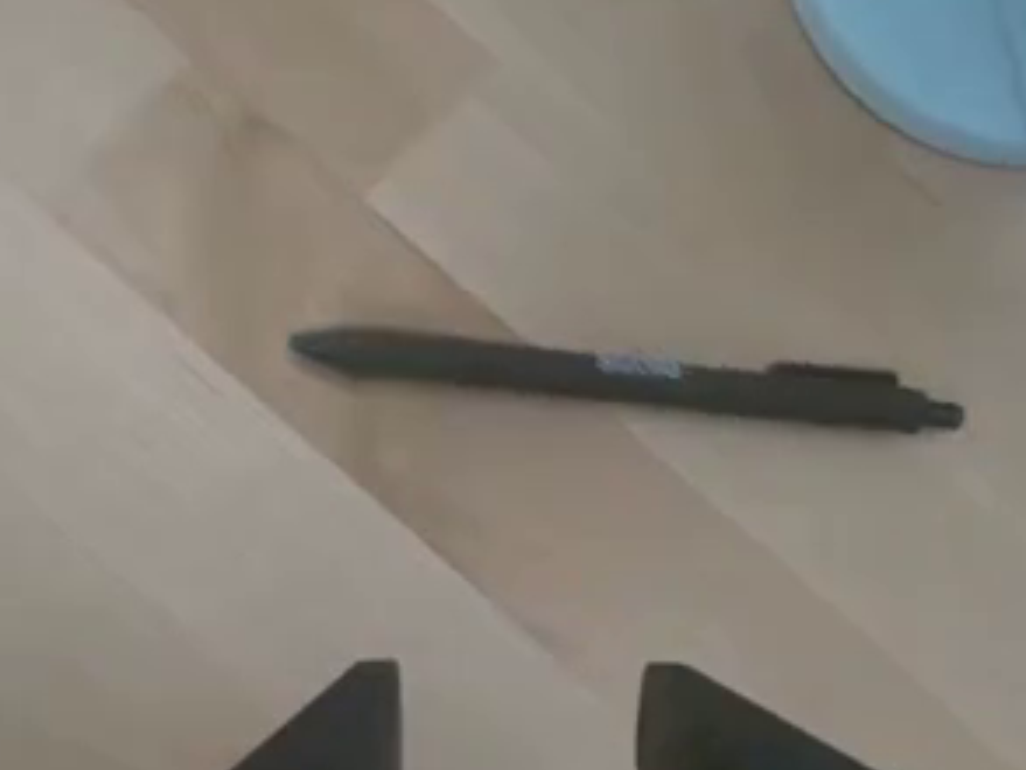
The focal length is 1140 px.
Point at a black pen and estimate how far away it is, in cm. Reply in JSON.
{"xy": [803, 390], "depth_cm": 24.2}
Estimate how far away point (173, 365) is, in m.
0.23
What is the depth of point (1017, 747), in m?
0.24
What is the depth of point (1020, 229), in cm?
26.3
